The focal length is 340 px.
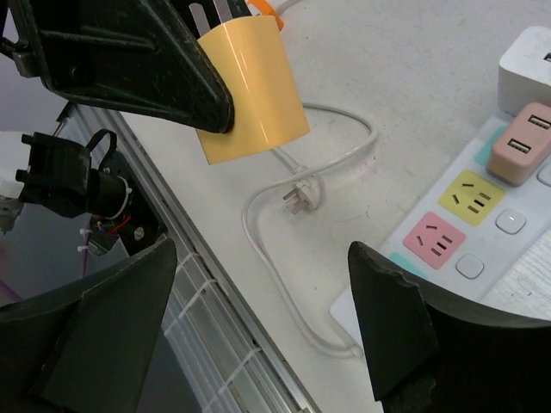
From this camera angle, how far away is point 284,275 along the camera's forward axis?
351 millimetres

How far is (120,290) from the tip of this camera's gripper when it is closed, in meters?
0.065

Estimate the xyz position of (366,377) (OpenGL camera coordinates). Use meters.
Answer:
(0.078, -0.142, -0.287)

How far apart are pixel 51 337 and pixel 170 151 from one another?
0.454 meters

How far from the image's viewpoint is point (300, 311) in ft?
1.091

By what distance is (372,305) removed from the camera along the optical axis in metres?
0.115

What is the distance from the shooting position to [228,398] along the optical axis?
0.350 metres

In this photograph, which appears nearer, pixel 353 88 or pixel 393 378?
pixel 393 378

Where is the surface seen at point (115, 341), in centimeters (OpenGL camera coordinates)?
(-4.6, -3.7, -9.5)

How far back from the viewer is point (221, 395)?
355 mm

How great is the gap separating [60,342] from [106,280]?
0.026 m

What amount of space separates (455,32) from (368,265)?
0.309m

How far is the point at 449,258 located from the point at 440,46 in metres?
0.210

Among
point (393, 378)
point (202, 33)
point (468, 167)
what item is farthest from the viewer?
point (468, 167)

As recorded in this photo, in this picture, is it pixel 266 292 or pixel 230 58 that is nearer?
pixel 230 58

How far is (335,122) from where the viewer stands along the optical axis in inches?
14.33

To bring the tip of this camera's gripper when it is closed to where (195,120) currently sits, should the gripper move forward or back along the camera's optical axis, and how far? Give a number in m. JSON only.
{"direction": "back", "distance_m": 0.031}

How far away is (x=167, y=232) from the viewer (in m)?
0.459

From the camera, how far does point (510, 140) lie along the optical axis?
20.9 cm

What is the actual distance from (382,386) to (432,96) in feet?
0.955

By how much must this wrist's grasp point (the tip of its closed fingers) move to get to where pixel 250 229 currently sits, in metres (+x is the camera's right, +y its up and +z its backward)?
(-0.023, -0.004, -0.238)

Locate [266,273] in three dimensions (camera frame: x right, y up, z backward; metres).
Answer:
(-0.010, -0.066, -0.363)

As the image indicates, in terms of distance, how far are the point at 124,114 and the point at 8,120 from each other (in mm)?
247

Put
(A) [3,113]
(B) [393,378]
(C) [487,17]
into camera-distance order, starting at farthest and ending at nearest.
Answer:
1. (A) [3,113]
2. (C) [487,17]
3. (B) [393,378]

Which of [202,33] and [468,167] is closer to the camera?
[202,33]

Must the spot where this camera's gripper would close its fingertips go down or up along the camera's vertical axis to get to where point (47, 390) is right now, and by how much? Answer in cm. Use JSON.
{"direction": "down", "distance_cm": 2.0}

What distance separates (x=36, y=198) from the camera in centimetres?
38.8
